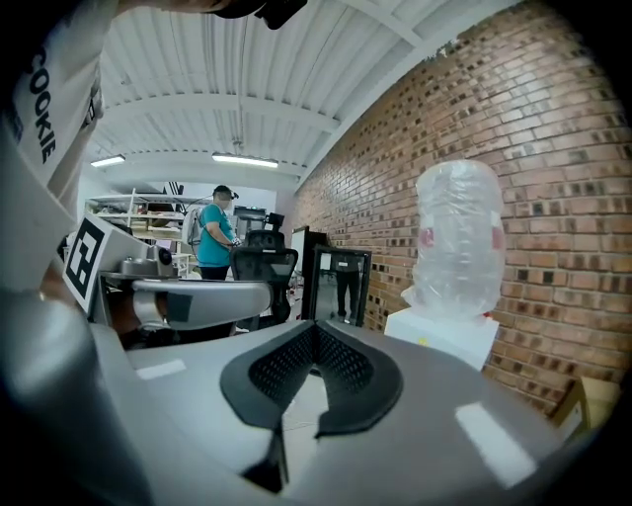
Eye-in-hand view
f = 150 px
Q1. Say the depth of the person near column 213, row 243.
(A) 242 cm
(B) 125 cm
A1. (B) 125 cm

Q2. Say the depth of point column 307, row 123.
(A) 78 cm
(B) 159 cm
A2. (B) 159 cm

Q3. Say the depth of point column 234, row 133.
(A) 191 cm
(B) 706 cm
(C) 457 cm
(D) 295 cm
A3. (A) 191 cm

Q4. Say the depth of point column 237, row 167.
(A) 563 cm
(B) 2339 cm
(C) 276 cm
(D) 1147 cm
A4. (C) 276 cm

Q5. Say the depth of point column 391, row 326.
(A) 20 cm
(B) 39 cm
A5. (B) 39 cm

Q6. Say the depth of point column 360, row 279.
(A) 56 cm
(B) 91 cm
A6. (B) 91 cm

